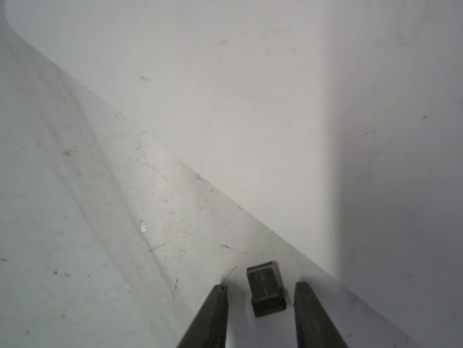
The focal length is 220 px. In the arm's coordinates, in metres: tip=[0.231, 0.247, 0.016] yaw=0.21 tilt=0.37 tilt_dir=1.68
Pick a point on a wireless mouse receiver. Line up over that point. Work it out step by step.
Wireless mouse receiver: pixel (267, 289)
Where the gripper would land: (260, 295)
Error right in the image: about 0.004 m
Error up in the image: about 0.002 m
Image right, in the arm's axes = (cos(yaw), sin(yaw)) = (cos(0.21), sin(0.21)) = (0.978, 0.208)
Image up, in the arm's axes = (-sin(yaw), cos(yaw)) = (-0.208, 0.978)
Move = error right * image right + error up * image up = 0.004 * (0.978, 0.208) + 0.002 * (-0.208, 0.978) = (0.003, 0.003) m
Target = tip + move = (0.231, 0.247) + (0.003, 0.003) = (0.234, 0.250) m
Distance to move = sqrt(0.003^2 + 0.003^2) = 0.004 m
Lined up before moving (within 0.02 m)? 0.004 < 0.02, so yes
